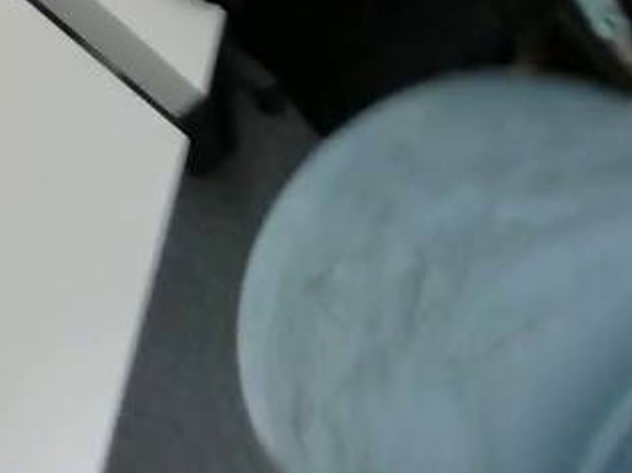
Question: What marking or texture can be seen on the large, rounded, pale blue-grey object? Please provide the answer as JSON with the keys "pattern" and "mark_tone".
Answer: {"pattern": "faint, blurry smudges and streaks", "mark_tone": "darker grey"}

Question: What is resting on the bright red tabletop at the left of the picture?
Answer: The surface at the left is white rather than red, and nothing is visible resting on it.

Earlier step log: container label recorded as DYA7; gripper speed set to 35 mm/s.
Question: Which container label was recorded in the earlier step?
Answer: DYA7

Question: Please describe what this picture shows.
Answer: The picture is a blurry view of a large, rounded, pale blue-grey object on the right, with a plain white surface on the left and a dark grey floor between them.

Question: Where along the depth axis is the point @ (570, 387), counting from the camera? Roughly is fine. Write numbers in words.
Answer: ten centimetres

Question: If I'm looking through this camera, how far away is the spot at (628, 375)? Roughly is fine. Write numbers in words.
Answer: ten centimetres

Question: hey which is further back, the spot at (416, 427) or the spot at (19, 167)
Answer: the spot at (19, 167)

